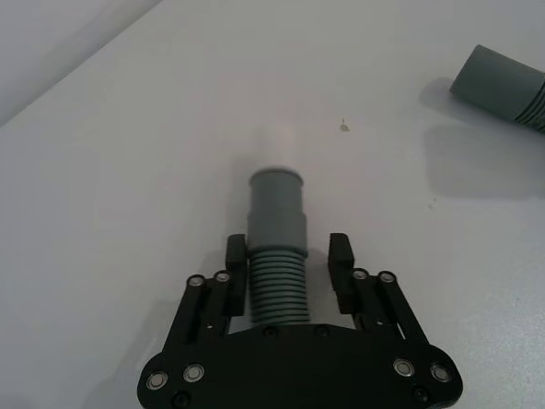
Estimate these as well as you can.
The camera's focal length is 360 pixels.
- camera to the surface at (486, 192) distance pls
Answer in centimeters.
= 20.0
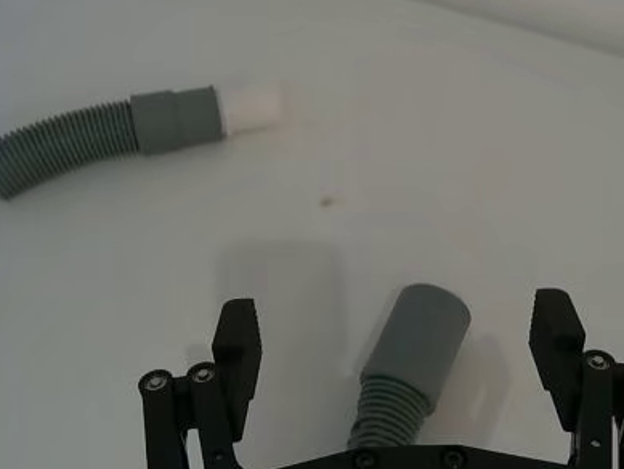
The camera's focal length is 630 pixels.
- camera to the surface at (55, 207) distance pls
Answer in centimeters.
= 26.9
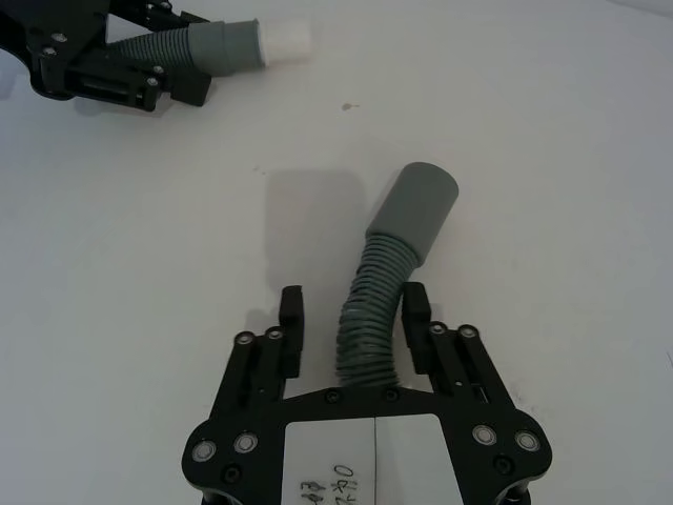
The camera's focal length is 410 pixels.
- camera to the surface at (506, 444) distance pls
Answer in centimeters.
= 10.3
